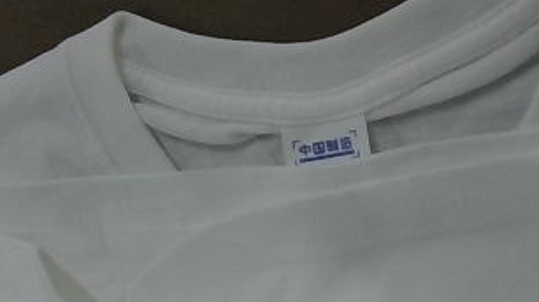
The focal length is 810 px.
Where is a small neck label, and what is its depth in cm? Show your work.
Location: (336, 141)
Edges: (284, 150), (367, 136)
Size in the image = sqrt((367 - 284)**2 + (150 - 136)**2) = 84 px
Real size ~ 2.9 cm
Distance = focal length * real size / size in the image = 810 * 2.9 / 84 = 28.0 cm
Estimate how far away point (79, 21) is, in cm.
29.6
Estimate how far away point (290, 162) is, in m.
0.27
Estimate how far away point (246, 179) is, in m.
0.28
